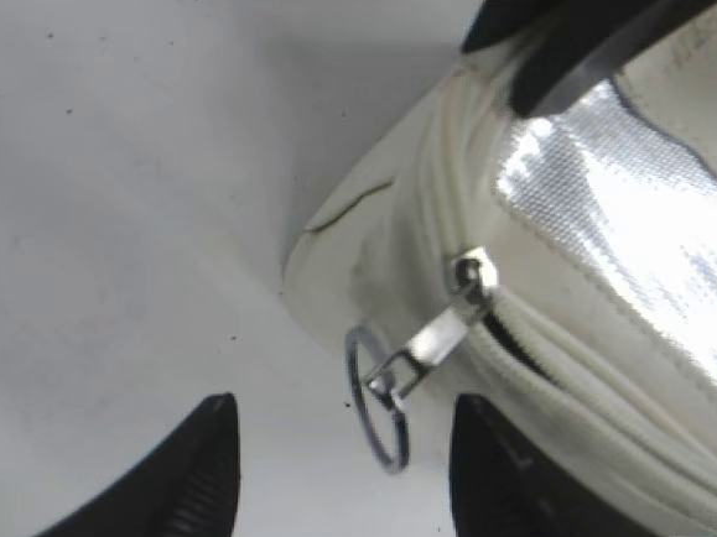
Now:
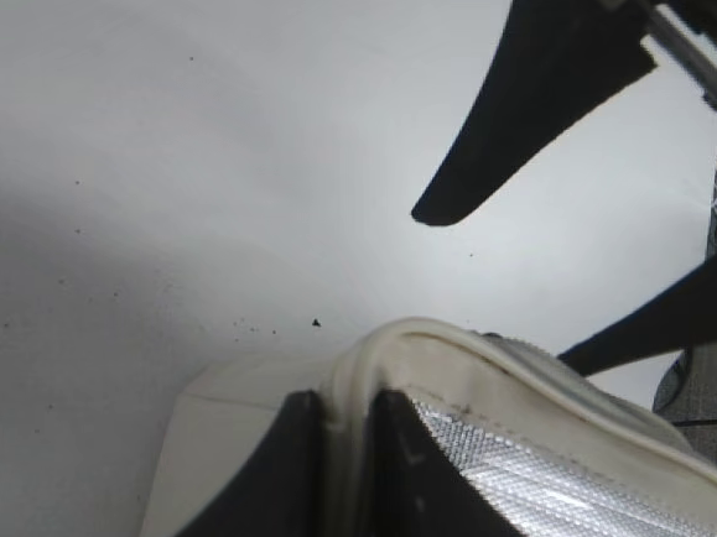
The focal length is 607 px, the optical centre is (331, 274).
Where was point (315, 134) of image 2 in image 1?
out of view
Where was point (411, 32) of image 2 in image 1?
out of view
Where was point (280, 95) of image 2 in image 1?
out of view
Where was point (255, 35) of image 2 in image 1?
out of view
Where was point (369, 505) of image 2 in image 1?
on the gripper
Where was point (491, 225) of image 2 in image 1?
out of view
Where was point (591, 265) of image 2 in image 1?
out of view
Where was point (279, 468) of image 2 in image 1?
on the gripper
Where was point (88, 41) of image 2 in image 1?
out of view
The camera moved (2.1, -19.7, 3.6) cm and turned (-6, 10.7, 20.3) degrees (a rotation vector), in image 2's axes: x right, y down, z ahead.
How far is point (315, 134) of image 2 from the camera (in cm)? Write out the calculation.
Match in image 1: out of view, so can't triangulate
Estimated depth ≈ 28.9 cm
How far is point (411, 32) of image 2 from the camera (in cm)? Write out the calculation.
Match in image 1: out of view, so can't triangulate
Estimated depth ≈ 32.1 cm
